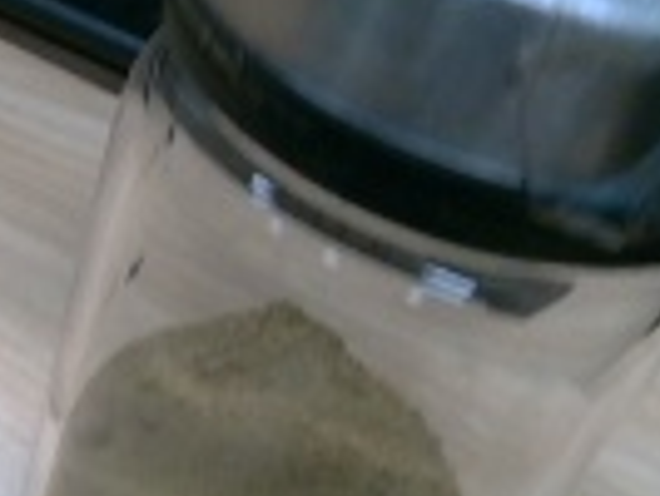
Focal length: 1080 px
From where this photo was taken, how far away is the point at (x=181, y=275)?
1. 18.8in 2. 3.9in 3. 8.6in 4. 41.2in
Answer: 2.
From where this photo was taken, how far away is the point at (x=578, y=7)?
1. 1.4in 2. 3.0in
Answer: 2.
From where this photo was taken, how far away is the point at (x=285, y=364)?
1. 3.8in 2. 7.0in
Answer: 1.
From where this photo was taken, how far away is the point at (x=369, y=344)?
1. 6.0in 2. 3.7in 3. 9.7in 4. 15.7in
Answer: 2.
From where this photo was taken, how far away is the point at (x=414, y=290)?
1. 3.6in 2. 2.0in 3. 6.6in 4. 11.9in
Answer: 1.
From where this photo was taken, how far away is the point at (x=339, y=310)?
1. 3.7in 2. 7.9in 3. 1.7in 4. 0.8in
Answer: 1.
